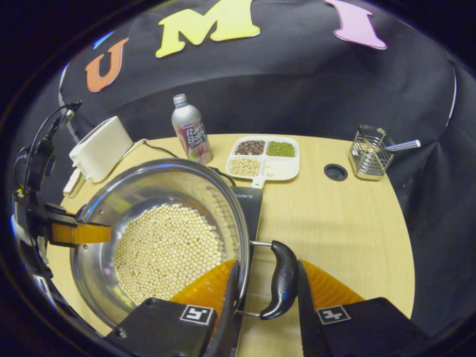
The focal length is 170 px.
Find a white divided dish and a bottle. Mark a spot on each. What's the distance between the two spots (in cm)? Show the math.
White divided dish: at (278, 169), depth: about 35.5 cm
Bottle: at (190, 128), depth: about 31.1 cm
Difference across the image: about 20.8 cm
Depth difference = 35.5 - 31.1 = 4.4 cm
Straight-line distance = sqrt(difference across the image^2 + depth difference^2) = sqrt(20.8^2 + 4.4^2) = 21.3 cm
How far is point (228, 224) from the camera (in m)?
0.181
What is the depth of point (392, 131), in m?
0.457
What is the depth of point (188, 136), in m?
0.325
